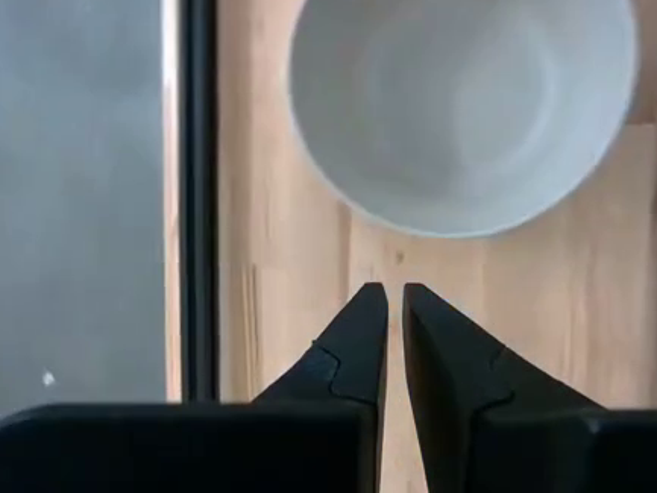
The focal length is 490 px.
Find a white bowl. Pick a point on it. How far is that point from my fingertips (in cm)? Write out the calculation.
Where the fingertips would meet: pixel (401, 309), depth ≈ 11.0 cm
White bowl: pixel (462, 65), depth ≈ 29.8 cm
Ahead = object depth - fingertip depth = 29.8 - 11.0 = 18.8 cm
Right of the fingertips ≈ 5.4 cm
Down from the fingertips ≈ -11.5 cm
Distance = √(ahead² + right² + down²) = √(18.8² + 5.4² + (-11.5)²) = 22.7 cm
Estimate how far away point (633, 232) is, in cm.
28.2
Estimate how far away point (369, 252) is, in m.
0.323
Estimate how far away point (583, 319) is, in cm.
29.3
